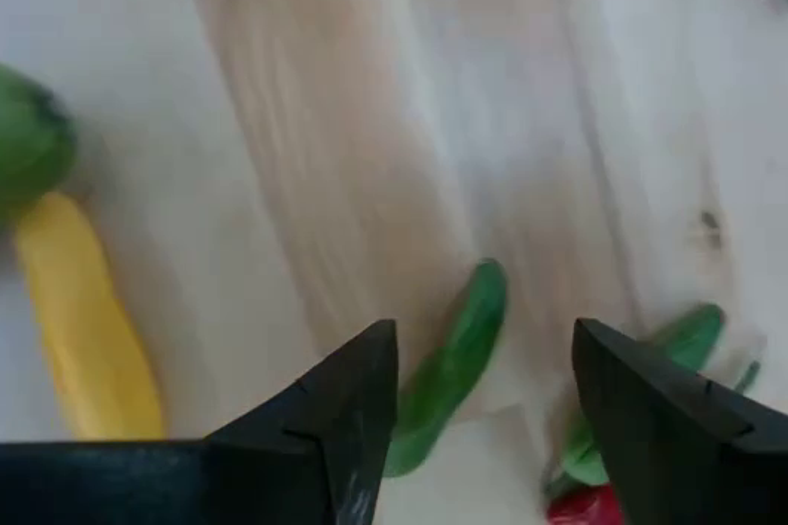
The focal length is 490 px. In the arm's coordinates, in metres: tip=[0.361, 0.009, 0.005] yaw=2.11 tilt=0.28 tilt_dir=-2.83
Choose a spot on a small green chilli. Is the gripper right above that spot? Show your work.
Small green chilli: pixel (454, 362)
Spot straight below the gripper: (484, 336)
Offset right in the picture ≈ -0.007 m
Offset up in the picture ≈ -0.006 m
Picture right, in the arm's axes = (cos(yaw), sin(yaw)) = (cos(2.11), sin(2.11)) = (-0.513, 0.858)
Picture up, in the arm's axes = (-sin(yaw), cos(yaw)) = (-0.858, -0.513)
Move = offset right · picture right + offset up · picture up = -0.007 · (-0.513, 0.858) + (-0.006) · (-0.858, -0.513) = (0.009, -0.003) m
Target = tip + move = (0.361, 0.009) + (0.009, -0.003) = (0.370, 0.006) m
Length of the move = √(0.009² + (-0.003)²) = 0.009 m
Lined up (within 0.02 m)? 0.009 < 0.02, so yes
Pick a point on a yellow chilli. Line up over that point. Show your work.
Yellow chilli: pixel (84, 333)
Spot straight below the gripper: (484, 336)
Offset right in the picture ≈ -0.086 m
Offset up in the picture ≈ 0.004 m
Picture right, in the arm's axes = (cos(yaw), sin(yaw)) = (cos(2.11), sin(2.11)) = (-0.513, 0.858)
Picture up, in the arm's axes = (-sin(yaw), cos(yaw)) = (-0.858, -0.513)
Move = offset right · picture right + offset up · picture up = -0.086 · (-0.513, 0.858) + 0.004 · (-0.858, -0.513) = (0.041, -0.076) m
Target = tip + move = (0.361, 0.009) + (0.041, -0.076) = (0.402, -0.067) m
Length of the move = √(0.041² + (-0.076)²) = 0.086 m
Lined up before moving (within 0.02 m)? 0.086 ≥ 0.02, so no
